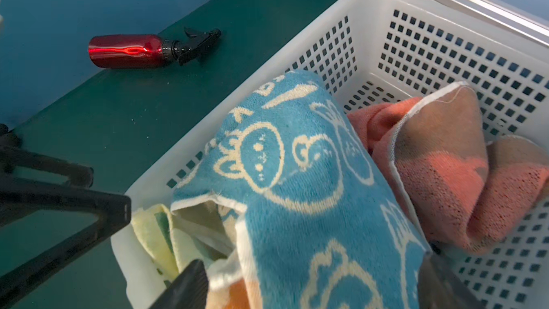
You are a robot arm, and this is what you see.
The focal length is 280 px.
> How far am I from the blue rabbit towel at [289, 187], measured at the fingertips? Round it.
6 cm
